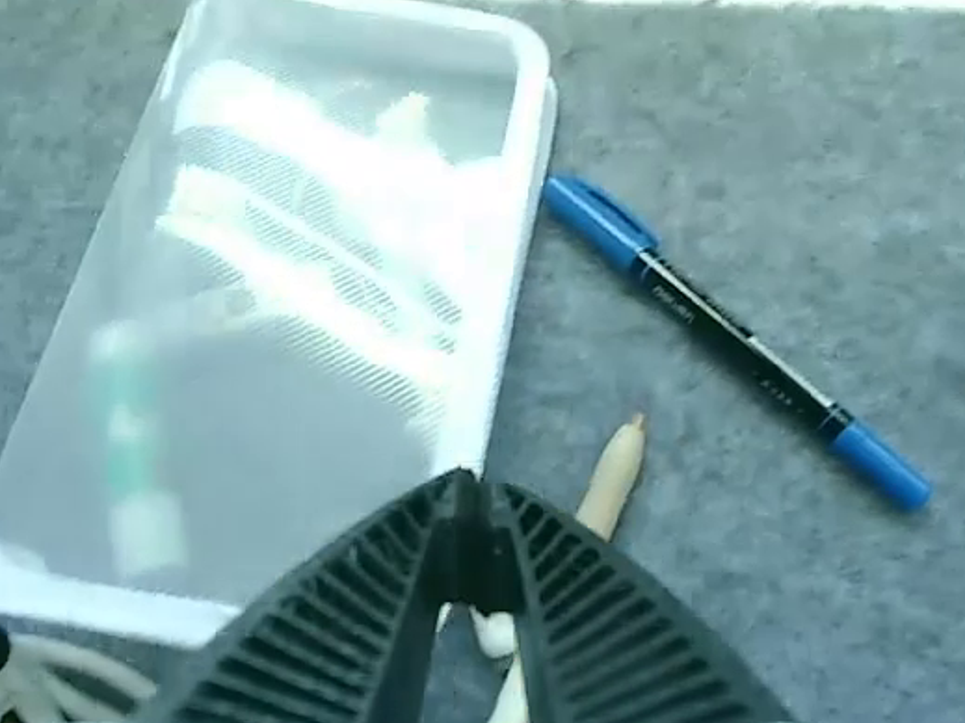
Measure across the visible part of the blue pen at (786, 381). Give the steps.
Actual size ≈ 13.9 cm
Endpoints: (550, 180), (927, 501)
Apparent size = sqrt((927 - 550)^2 + (501 - 180)^2) = 495 px
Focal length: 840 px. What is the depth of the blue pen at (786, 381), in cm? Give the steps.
Depth = focal length * actual size / apparent size = 840 * 13.9 / 495 = 23.6 cm
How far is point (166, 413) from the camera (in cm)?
26.0
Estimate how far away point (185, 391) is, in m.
0.262
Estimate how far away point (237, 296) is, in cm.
27.1
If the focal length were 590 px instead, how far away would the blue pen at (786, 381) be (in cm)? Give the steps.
Depth = focal length * actual size / apparent size = 590 * 13.9 / 495 = 16.6 cm
